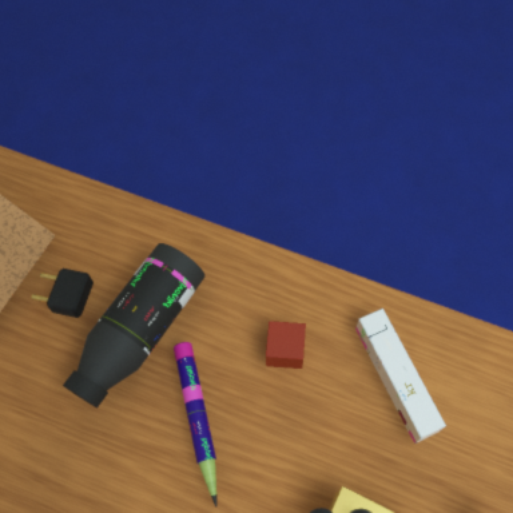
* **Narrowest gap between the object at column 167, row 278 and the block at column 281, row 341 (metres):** 0.065
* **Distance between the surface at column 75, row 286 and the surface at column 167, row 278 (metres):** 0.079
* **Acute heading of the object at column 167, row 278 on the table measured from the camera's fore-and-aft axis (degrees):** 36
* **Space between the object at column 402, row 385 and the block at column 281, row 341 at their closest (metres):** 0.042
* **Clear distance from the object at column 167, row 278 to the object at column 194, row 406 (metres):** 0.012
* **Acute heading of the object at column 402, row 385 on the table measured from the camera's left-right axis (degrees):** 67
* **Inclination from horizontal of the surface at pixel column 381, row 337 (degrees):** 0
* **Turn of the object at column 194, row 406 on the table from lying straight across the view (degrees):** 76
